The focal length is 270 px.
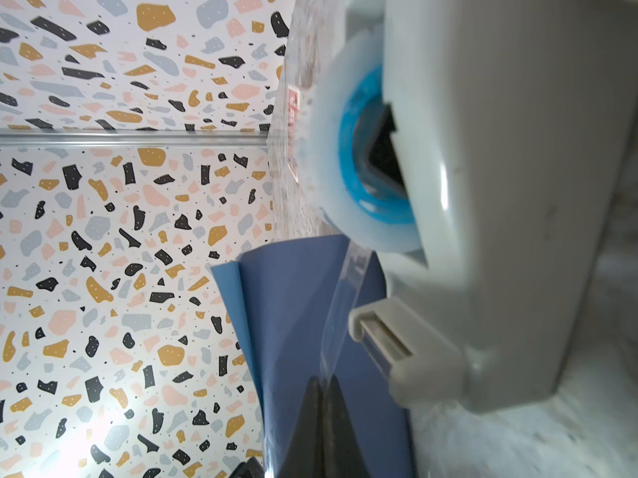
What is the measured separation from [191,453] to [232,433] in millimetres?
110

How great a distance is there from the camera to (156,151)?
72.3cm

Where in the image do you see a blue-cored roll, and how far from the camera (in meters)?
[359, 165], 0.062 meters

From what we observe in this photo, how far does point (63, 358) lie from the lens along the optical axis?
2.197 feet

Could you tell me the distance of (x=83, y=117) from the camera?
608 millimetres

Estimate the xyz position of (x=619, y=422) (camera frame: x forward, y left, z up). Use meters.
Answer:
(0.061, -0.070, -0.040)

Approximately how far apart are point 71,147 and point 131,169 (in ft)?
0.448

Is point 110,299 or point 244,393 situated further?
point 244,393

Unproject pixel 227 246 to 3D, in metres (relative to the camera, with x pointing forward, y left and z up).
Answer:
(0.765, 0.257, -0.020)

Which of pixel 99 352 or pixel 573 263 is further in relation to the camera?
pixel 99 352

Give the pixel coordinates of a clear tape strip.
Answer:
(343, 315)

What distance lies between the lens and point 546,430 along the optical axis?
0.078 metres

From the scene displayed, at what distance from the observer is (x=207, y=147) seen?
75.5 centimetres

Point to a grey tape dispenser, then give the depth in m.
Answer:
(505,207), 0.053 m

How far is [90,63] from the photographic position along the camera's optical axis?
1.483 ft

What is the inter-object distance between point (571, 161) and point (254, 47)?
516 millimetres

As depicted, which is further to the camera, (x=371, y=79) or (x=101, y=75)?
(x=101, y=75)

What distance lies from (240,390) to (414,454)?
734mm

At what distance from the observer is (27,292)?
0.656 meters

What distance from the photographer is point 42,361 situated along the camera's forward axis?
2.165ft
